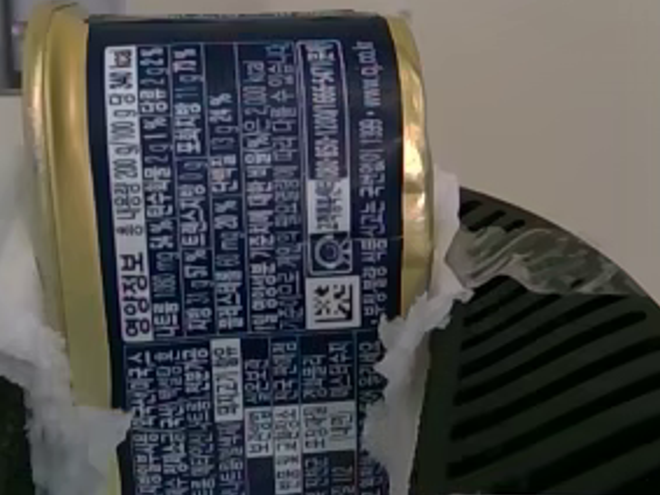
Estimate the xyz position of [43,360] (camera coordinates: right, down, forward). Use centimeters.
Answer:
(-3.2, 1.3, 10.2)

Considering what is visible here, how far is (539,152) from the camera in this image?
0.217 m

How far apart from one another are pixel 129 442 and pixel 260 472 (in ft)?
0.055

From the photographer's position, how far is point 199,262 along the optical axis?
107mm

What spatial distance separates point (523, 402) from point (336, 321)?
0.088 feet

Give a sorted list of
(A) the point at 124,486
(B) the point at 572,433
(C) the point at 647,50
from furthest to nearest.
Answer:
(C) the point at 647,50, (A) the point at 124,486, (B) the point at 572,433

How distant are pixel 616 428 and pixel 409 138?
0.132 feet

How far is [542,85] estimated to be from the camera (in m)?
0.216

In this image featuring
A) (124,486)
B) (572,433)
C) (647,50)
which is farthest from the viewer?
(647,50)

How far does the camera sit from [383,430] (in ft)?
0.376

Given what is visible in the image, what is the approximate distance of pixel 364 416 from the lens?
0.115 metres

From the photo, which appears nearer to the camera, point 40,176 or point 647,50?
point 40,176

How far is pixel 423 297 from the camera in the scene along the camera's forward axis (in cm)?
11.1

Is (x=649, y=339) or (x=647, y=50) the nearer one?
(x=649, y=339)

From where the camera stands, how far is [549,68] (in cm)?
21.5

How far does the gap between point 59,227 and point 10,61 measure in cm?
15.7

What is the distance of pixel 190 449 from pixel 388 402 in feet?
0.082

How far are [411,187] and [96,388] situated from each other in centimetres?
4.5

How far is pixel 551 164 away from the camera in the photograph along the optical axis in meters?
0.217

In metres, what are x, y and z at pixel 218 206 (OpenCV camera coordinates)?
(-0.013, -0.005, 0.106)

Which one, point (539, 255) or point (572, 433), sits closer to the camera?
point (572, 433)

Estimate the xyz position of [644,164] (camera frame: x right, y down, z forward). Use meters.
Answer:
(0.074, -0.020, 0.214)

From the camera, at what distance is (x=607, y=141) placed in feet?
0.704
